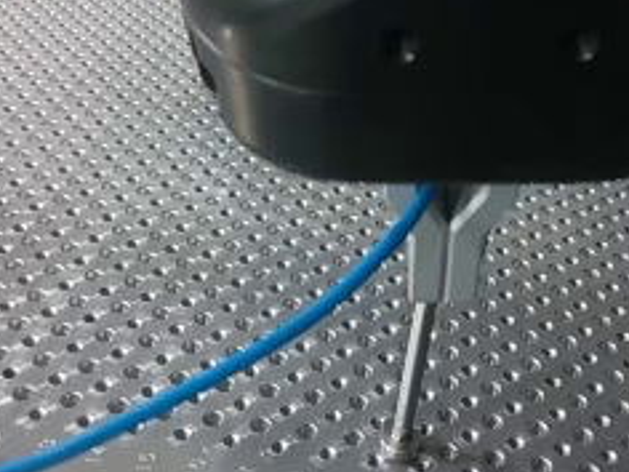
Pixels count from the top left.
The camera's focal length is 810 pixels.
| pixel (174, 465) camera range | 0.326 m |
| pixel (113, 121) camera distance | 0.545 m |
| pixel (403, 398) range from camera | 0.320 m |
